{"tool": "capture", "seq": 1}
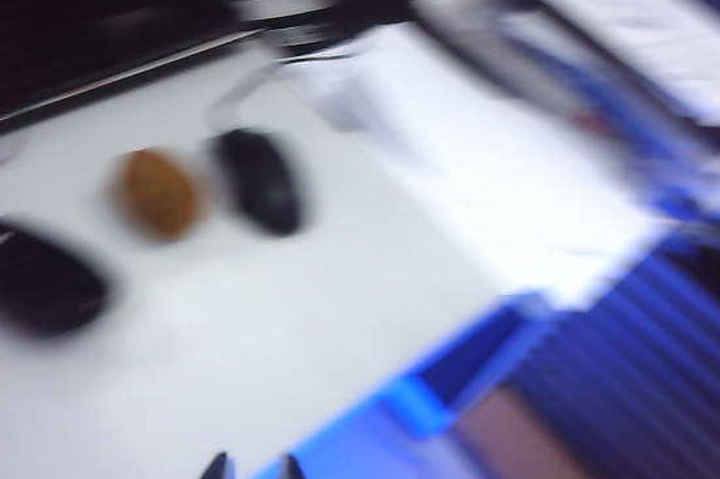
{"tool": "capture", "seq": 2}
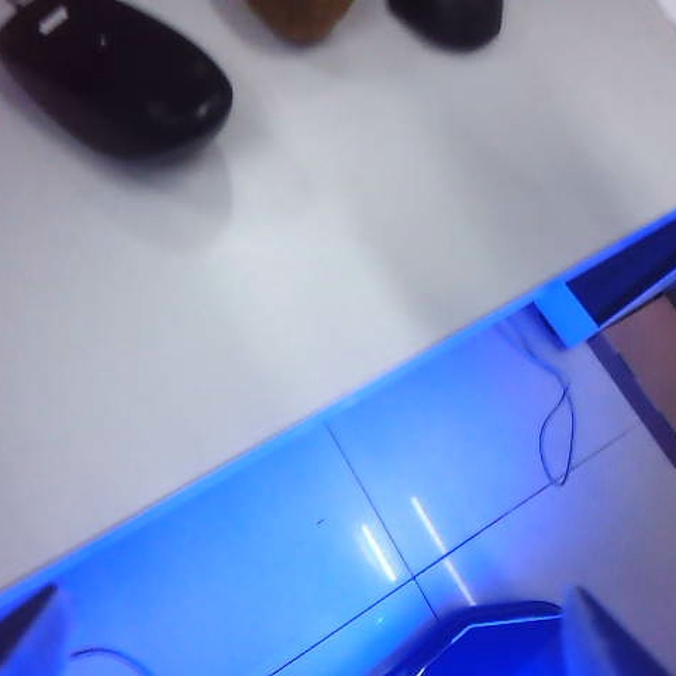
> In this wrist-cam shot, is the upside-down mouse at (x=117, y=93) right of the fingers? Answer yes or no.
No.
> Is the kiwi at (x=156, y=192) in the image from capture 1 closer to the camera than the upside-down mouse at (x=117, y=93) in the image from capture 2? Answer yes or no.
No.
